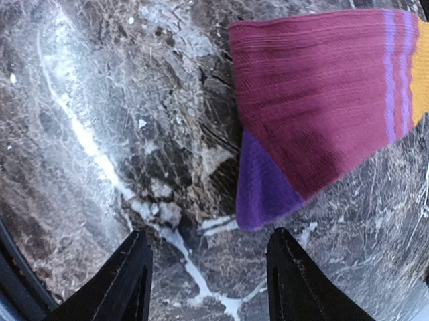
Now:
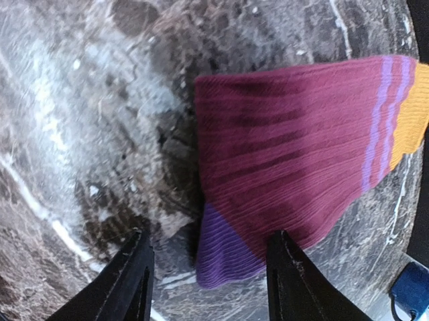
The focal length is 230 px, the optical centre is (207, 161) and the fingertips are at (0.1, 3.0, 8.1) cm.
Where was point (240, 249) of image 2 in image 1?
[278, 178]
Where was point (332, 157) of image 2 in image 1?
[353, 98]
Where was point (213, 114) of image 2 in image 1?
[244, 48]
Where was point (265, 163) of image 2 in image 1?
[292, 95]
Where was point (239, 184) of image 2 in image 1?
[272, 112]
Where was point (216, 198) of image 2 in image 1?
[252, 123]
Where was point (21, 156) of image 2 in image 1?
[78, 95]
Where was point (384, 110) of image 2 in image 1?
[395, 59]
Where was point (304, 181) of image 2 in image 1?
[331, 115]
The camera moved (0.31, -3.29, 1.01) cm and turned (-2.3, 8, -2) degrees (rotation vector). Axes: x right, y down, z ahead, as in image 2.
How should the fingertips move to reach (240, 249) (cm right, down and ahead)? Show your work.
Match in image 1: (278, 178)
Lens distortion: small
Corrected for the turn = (278, 178) rotated by (2.3, -8, 2) degrees = (244, 170)
Shift in y = 170 - 249 = -79 px
Pixels from centre = 170 - 161 = 9 px
Depth = (focal length * move down - pixels from centre * move ahead) / shift = (230 * (-3.29) - 9 * 1.01) / (-79) = (-756.7 - 9.09) / (-79) = -765.79 / (-79) = 9.7 cm
Right of the camera: about 1.5 cm
Down from the camera: about 4.0 cm
Offset = (right, down, depth) - fingertips = (1.5, 4.0, 9.7) - (0.1, 3.0, 8.1) = (1.4, 1.0, 1.6) cm
Is that point where the fingertips would close? maybe
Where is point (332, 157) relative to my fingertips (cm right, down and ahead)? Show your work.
Match in image 1: (353, 98)
Lens distortion: too large to triangulate
Depth: about 9.6 cm
Right of the camera: about 5.7 cm
Down from the camera: about -0.2 cm
Offset = (right, down, depth) - fingertips = (5.7, -0.2, 9.6) - (0.1, 3.0, 8.1) = (5.6, -3.2, 1.5) cm
Is that point where the fingertips would close? no
